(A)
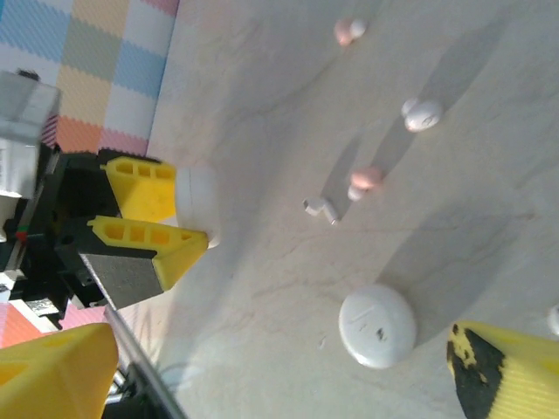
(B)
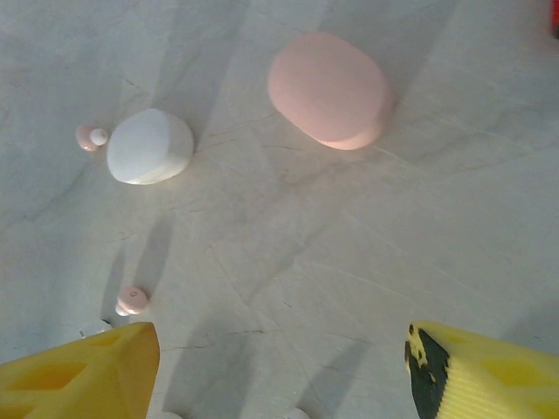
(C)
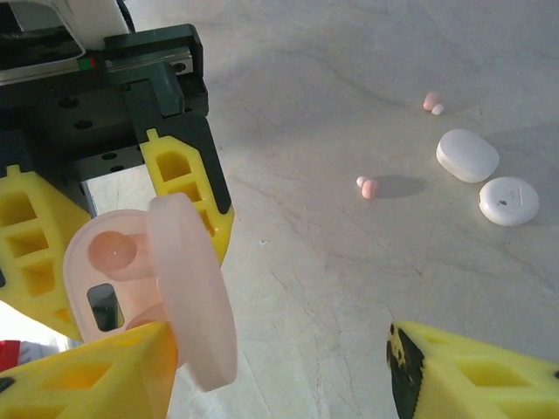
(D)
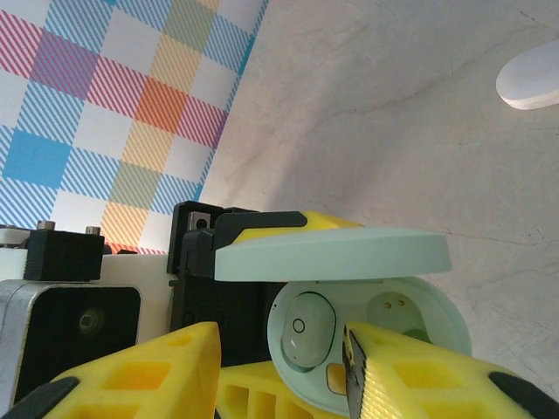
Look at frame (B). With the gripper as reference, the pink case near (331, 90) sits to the right.
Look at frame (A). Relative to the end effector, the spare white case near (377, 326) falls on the right.
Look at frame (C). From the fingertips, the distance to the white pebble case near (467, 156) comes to 32 cm.
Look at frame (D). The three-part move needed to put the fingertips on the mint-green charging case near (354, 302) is 2 cm to the right, 1 cm up and 1 cm forward.
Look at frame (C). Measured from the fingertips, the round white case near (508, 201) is 32 cm away.
